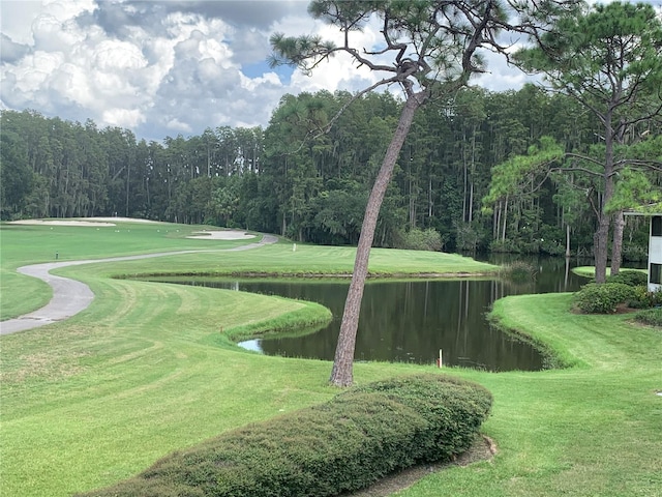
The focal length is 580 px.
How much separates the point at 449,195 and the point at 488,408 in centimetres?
7344

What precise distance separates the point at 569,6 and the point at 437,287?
2694 centimetres

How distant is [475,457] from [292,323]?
16.3m

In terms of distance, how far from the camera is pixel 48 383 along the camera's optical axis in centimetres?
1058

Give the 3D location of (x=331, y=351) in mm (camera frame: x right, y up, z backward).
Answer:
(17, -3335, -18672)

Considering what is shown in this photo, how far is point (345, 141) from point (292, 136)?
225ft

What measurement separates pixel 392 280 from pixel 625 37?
21945 millimetres

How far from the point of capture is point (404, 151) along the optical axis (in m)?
79.0

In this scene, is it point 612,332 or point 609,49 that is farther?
point 609,49

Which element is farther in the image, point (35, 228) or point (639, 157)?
point (35, 228)

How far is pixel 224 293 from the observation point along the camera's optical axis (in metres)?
26.1

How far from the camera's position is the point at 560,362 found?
56.4 feet

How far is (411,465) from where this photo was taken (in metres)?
6.09

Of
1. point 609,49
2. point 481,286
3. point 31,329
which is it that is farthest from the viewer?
point 481,286

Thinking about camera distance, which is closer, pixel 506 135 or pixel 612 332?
pixel 612 332

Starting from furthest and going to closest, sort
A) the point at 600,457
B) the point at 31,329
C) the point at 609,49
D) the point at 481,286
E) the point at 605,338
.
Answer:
the point at 481,286 → the point at 609,49 → the point at 605,338 → the point at 31,329 → the point at 600,457

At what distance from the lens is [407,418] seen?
19.6 ft

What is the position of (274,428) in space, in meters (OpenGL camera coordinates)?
(-0.52, -1.66, -5.33)

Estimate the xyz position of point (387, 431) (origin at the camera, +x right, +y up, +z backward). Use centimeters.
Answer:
(55, -179, -564)

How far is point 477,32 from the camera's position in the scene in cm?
1136

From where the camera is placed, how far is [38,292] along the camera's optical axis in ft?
68.3

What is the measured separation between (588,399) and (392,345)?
10494 mm

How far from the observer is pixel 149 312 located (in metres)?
20.3
